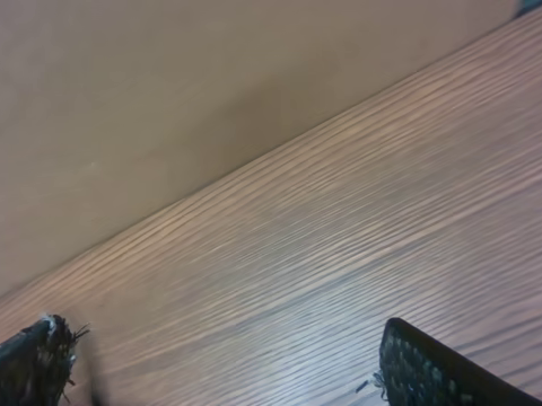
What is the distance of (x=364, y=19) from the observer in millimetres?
351

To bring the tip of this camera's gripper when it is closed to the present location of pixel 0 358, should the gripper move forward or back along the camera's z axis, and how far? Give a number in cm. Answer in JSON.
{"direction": "back", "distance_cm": 3.2}

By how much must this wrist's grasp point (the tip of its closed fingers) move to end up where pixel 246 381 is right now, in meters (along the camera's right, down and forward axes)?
(-0.012, 0.124, 0.229)

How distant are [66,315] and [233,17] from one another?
370mm

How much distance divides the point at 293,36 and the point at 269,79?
4.5cm

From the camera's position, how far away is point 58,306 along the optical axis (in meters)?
0.415

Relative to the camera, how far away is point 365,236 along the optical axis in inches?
14.06

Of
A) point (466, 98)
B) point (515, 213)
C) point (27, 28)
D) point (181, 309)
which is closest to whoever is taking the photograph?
point (27, 28)

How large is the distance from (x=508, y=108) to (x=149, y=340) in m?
0.425

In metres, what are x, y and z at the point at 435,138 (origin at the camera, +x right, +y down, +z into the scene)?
(0.164, -0.065, 0.386)

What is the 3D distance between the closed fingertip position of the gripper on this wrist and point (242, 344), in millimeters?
264

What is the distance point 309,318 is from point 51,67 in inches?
11.80

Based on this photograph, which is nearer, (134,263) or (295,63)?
(295,63)

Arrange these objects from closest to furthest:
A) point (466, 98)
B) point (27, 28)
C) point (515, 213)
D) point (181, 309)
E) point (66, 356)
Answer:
point (66, 356) < point (27, 28) < point (515, 213) < point (181, 309) < point (466, 98)

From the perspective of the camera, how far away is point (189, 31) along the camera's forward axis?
28.9 centimetres

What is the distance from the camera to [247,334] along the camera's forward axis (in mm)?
343

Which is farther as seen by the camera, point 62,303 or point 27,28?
point 62,303

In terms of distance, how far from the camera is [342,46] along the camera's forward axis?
0.365m

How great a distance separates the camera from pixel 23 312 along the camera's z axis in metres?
0.424

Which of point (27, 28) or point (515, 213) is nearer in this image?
point (27, 28)

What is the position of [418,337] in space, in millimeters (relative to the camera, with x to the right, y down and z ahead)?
(33, 30, 86)

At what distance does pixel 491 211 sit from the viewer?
1.110 feet

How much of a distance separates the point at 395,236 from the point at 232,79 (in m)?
0.210

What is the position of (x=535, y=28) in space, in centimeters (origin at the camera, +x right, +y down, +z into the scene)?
(27.8, -18.4, 41.5)

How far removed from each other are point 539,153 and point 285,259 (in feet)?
0.809

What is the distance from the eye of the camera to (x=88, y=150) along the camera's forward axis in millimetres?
335

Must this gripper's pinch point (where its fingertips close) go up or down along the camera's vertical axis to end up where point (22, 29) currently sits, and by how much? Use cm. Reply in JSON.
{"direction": "up", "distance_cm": 15.6}
